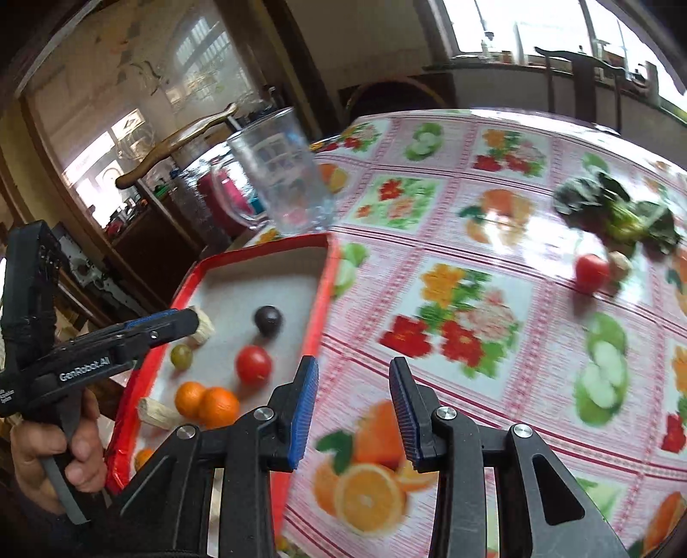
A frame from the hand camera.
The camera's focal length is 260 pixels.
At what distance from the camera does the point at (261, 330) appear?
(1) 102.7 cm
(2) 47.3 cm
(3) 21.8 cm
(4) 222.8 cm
(3) 21.8 cm
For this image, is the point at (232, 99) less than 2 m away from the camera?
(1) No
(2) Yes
(2) Yes
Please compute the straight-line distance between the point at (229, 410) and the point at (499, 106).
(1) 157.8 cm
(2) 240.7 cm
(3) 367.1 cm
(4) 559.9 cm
(1) 157.8 cm
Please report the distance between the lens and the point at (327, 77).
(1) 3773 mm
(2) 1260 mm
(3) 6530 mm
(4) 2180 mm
(2) 1260 mm
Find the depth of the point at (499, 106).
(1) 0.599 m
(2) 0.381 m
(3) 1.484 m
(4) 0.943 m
(4) 0.943 m
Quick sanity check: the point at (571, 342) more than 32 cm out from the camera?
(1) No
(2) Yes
(1) No
